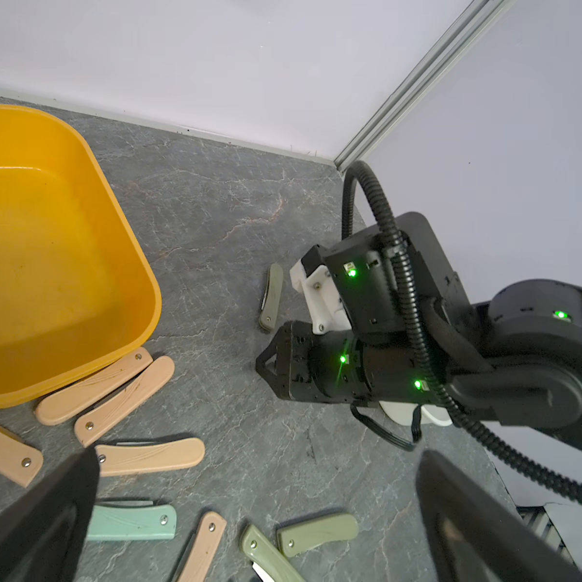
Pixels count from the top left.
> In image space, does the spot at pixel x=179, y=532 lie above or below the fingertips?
Below
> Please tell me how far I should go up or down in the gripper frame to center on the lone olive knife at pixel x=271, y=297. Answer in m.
Down 0.127 metres
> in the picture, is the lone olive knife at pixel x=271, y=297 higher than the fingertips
Yes
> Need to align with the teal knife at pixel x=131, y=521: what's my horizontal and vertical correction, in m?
Left 0.090 metres, down 0.178 metres
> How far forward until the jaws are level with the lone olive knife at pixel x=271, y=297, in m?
0.332 metres
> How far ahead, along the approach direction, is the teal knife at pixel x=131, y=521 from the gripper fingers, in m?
0.087 metres
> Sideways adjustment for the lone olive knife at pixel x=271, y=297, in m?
Right 0.034 metres
